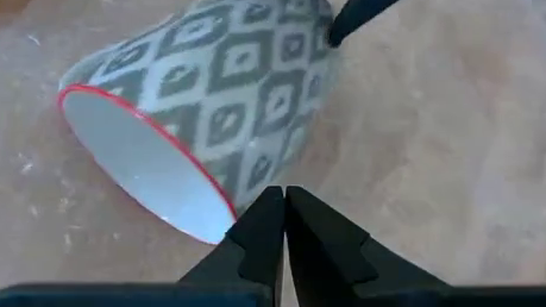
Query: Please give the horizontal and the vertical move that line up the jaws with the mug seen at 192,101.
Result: Left by 29 millimeters, up by 22 millimeters
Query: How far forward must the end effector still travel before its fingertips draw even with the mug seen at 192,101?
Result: 28 millimeters
